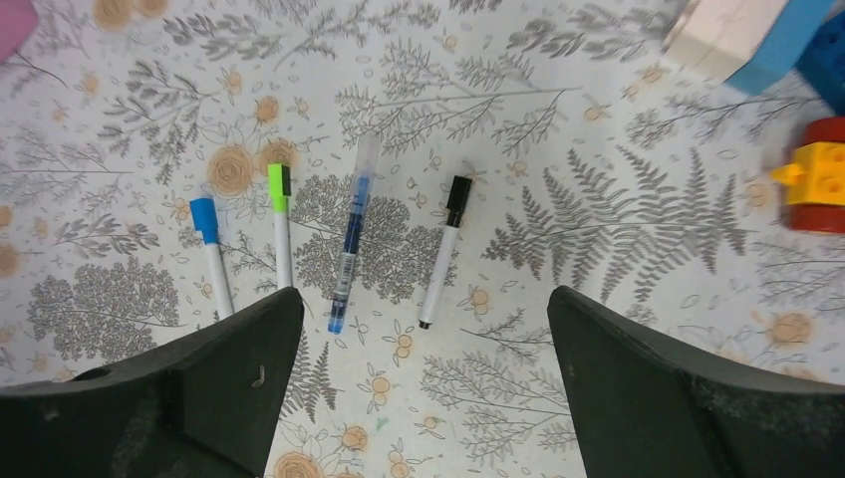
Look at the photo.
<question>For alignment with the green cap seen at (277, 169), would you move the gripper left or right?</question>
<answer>Left</answer>
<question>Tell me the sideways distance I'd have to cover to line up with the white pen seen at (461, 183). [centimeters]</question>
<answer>2.4 cm right</answer>
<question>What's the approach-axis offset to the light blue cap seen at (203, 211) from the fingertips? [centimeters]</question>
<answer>14.5 cm</answer>
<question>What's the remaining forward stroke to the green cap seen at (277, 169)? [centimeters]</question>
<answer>15.7 cm</answer>
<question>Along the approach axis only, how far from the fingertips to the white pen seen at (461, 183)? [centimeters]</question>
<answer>12.8 cm</answer>
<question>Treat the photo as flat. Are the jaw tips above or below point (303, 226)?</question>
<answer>Below</answer>
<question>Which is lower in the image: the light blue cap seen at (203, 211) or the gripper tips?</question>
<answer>The gripper tips</answer>
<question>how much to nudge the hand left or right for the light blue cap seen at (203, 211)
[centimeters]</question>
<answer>16.8 cm left</answer>
